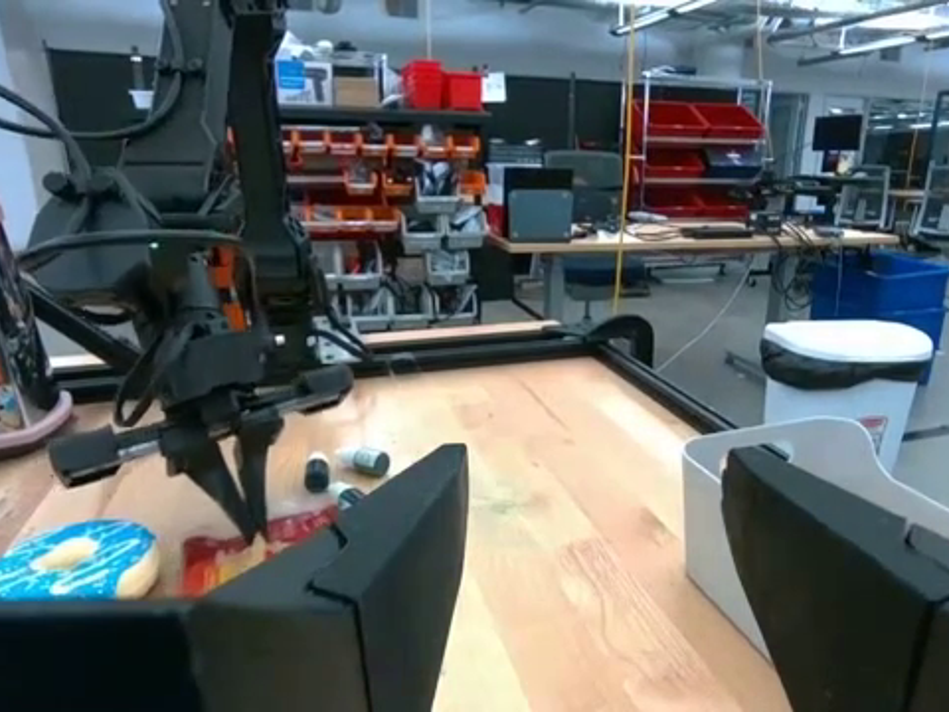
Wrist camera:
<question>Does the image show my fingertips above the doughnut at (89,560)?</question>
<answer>Yes.</answer>
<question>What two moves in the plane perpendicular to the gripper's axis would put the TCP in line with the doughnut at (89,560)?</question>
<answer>25.4 cm to the left, 17.0 cm down.</answer>
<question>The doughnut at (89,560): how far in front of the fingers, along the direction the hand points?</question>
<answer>Approx. 19.5 cm.</answer>
